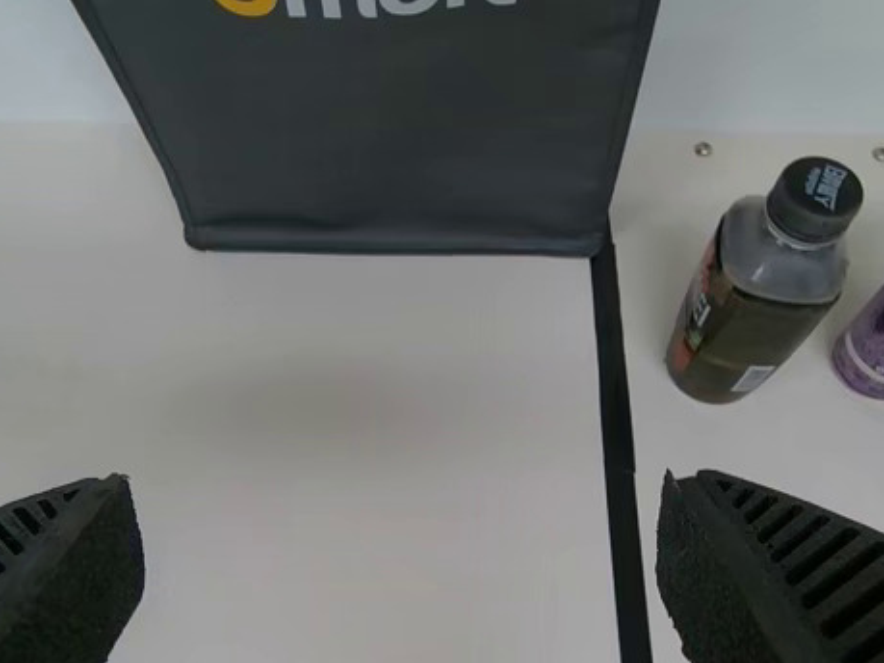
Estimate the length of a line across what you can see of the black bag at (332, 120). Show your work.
Real span ≈ 29.3 cm
Opposite edges: (139, 120), (628, 120)
Span in pixels = 628 - 139 = 489 px
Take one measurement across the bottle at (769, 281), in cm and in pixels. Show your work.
Real span ≈ 6.9 cm
Opposite edges: (708, 251), (827, 310)
Span in pixels = sqrt((827 - 708)^2 + (310 - 251)^2) = 133 px
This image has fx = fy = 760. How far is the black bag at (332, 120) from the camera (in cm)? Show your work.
Distance = focal length * real span / span in pixels = 760 * 29.3 / 489 = 45.5 cm
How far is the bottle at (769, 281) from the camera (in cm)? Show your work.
Distance = focal length * real span / span in pixels = 760 * 6.9 / 133 = 39.4 cm
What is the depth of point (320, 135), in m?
0.459
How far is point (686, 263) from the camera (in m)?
0.548
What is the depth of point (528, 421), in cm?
48.9
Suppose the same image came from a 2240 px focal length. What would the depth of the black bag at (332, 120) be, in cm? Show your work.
Distance = focal length * real span / span in pixels = 2240 * 29.3 / 489 = 134.2 cm
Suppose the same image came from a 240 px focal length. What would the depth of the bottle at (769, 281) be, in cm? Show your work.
Distance = focal length * real span / span in pixels = 240 * 6.9 / 133 = 12.5 cm
